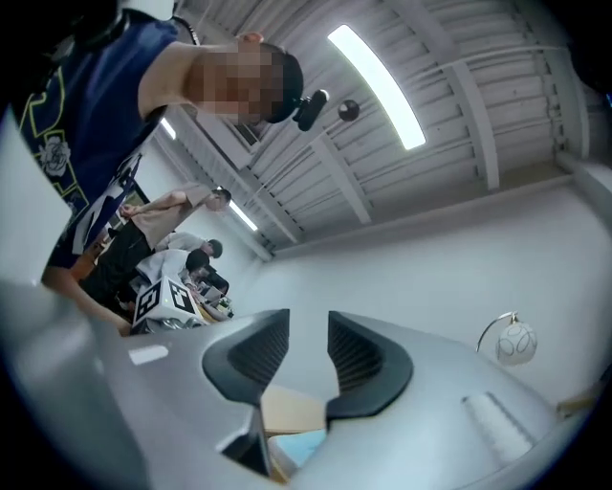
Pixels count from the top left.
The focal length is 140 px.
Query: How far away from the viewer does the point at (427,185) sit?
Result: It's about 1.559 meters away.
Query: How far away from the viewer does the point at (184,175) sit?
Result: It's about 3.118 meters away.
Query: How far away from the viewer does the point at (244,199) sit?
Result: It's about 3.548 meters away.
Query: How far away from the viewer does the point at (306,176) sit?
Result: It's about 2.380 meters away.
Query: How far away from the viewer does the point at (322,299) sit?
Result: It's about 1.771 meters away.
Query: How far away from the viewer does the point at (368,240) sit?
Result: It's about 2.031 meters away.
